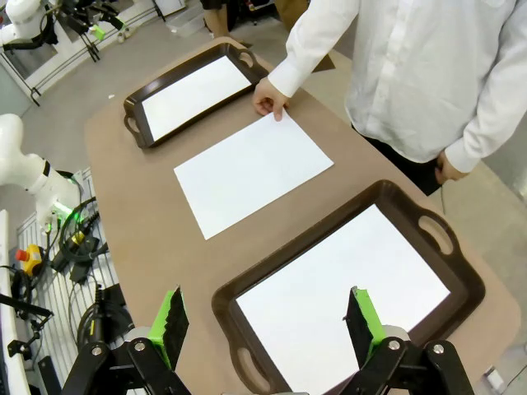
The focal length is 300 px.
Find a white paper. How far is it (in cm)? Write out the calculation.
Pixel: (266, 160)
Endpoints: (189, 205), (307, 136)
Span in the image = √((307 - 189)² + (205 - 136)²) = 137 px
True span ≈ 29.3 cm
Depth = focal length × true span / span in the image = 300 × 29.3 / 137 = 64.2 cm
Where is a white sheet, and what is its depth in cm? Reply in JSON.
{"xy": [218, 80], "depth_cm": 79.3}
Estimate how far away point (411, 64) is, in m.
0.488
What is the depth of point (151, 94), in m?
0.835
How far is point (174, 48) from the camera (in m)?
2.742
